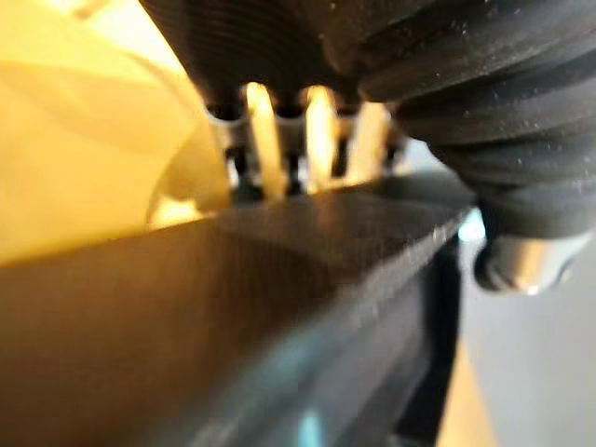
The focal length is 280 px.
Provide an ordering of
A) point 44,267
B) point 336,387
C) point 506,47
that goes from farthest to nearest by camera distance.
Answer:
point 336,387
point 44,267
point 506,47

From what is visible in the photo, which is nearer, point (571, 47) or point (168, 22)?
point (571, 47)

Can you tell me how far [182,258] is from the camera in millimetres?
72

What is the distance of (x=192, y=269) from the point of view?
0.226ft

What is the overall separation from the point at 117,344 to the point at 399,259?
48mm

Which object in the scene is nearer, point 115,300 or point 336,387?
point 115,300

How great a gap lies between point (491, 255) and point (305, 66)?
0.083m

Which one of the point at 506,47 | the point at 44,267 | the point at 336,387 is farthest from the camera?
the point at 336,387

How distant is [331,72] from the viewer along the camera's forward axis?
0.060m

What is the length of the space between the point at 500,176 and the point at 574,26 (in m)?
0.028

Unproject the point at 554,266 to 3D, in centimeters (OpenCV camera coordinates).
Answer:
(7.7, 1.1, 8.8)

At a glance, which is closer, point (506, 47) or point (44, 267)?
point (506, 47)

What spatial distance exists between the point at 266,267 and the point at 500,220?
6.4 cm

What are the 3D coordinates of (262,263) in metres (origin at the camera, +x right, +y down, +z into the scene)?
(-0.011, 0.007, 0.067)

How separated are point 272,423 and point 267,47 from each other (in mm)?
105

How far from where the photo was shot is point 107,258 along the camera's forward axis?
73 mm

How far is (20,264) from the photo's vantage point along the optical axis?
8.2 centimetres

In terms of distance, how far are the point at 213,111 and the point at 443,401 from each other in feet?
0.614

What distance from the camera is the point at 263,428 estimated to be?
0.258 feet

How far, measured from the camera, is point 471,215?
0.082 meters

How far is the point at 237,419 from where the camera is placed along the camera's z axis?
40 millimetres

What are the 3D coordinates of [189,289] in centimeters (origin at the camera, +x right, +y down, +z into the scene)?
(-2.7, 1.3, 6.4)

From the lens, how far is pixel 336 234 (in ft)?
0.163
